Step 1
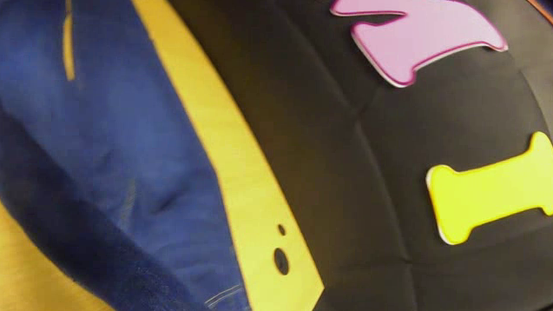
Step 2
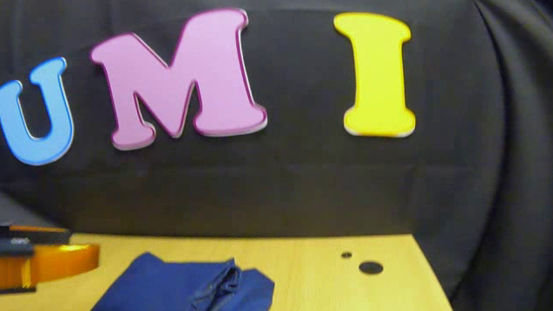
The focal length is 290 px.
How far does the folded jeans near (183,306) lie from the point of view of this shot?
About 39.2 centimetres from the camera.
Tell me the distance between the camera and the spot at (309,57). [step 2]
52.8 centimetres, roughly.
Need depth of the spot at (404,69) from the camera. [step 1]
Roughly 46.3 centimetres.
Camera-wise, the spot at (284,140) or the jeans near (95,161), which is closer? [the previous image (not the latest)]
Looks like the jeans near (95,161).
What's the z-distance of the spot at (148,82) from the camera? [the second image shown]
It's about 55.9 centimetres away.
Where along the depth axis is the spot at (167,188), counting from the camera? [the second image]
It's about 64.5 centimetres away.
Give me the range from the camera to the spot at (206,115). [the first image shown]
Around 50.8 centimetres.
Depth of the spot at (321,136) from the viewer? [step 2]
Its depth is about 57.8 centimetres.
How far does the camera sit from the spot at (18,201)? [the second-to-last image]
13.6 centimetres.
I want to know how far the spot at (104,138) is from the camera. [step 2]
Depth: 60.1 centimetres.
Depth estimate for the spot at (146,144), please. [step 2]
Looks like 60.2 centimetres.
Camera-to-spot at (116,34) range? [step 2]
Depth: 52.0 centimetres.
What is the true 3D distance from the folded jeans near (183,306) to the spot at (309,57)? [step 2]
Close to 58.0 centimetres.
